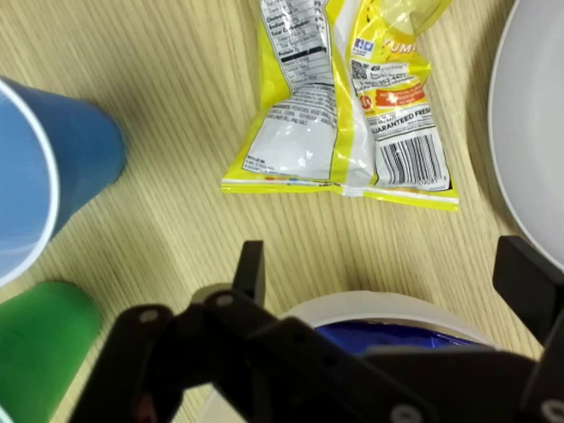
<question>what's the real distance the spot at (133, 150) to the yellow chip bag at pixel (342, 117)
Answer in millimetres. Use a full sentence.</question>
<answer>The spot at (133, 150) and the yellow chip bag at pixel (342, 117) sit about 141 millimetres from each other.</answer>
<question>what's the real distance the spot at (493, 183) to the spot at (4, 383)
Answer in millimetres. Use a full sentence.</question>
<answer>The spot at (493, 183) and the spot at (4, 383) sit about 289 millimetres from each other.</answer>
<question>what's the real distance the spot at (27, 190) to the spot at (531, 20)
Answer in millimetres. Use a full sentence.</question>
<answer>The spot at (27, 190) and the spot at (531, 20) sit about 304 millimetres from each other.</answer>
<question>what's the real distance the spot at (210, 308) to the spot at (298, 198)
Answer in millimetres. Use a full sentence.</question>
<answer>The spot at (210, 308) and the spot at (298, 198) sit about 176 millimetres from each other.</answer>
<question>Answer this for the image: the yellow chip bag at pixel (342, 117) closer to the camera than the spot at (531, 20)?</question>
<answer>yes</answer>
<question>If I'm looking through this camera, how far away is the spot at (133, 150) in millimetres? Use a full sentence.</question>
<answer>In camera coordinates, the spot at (133, 150) has a depth of 276 millimetres.</answer>
